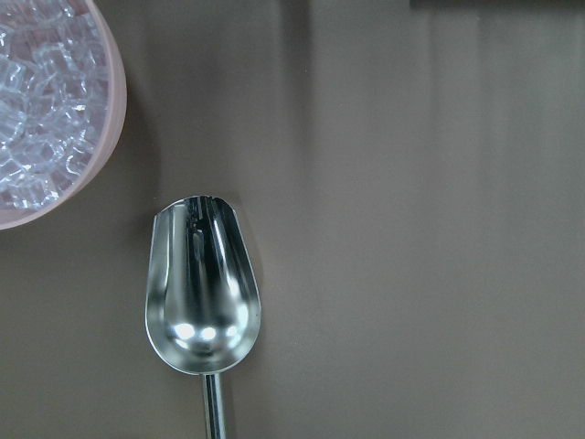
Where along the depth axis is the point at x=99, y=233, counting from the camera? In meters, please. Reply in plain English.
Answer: The point at x=99, y=233 has a depth from the camera of 0.382m.
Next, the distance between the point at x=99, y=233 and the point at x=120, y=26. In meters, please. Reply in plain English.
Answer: The real-world distance between the point at x=99, y=233 and the point at x=120, y=26 is approximately 0.180m.
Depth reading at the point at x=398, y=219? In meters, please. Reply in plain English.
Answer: The photo places the point at x=398, y=219 at a depth of 0.379m.
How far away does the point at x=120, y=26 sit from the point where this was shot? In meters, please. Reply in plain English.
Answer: The point at x=120, y=26 sits 0.355m from the camera.
